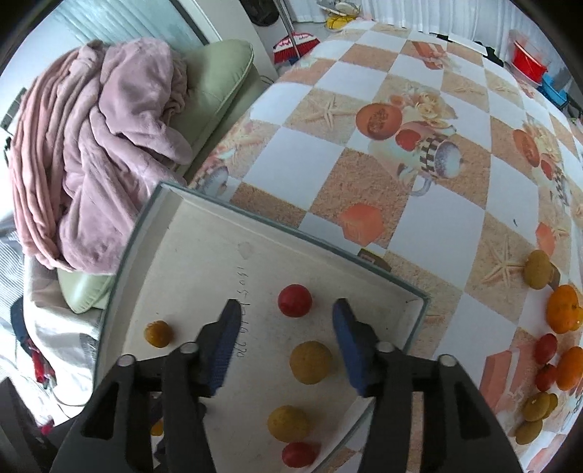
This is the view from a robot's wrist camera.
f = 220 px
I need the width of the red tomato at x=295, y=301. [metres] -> It's about 0.020 m across.
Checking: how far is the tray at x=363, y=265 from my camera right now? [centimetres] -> Depth: 10.5 cm.
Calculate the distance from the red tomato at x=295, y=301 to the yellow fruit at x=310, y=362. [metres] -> My estimate is 0.035 m.
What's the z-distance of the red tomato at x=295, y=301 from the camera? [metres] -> It's about 0.121 m away.
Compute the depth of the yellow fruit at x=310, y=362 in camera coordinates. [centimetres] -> The yellow fruit at x=310, y=362 sits about 10.7 cm away.
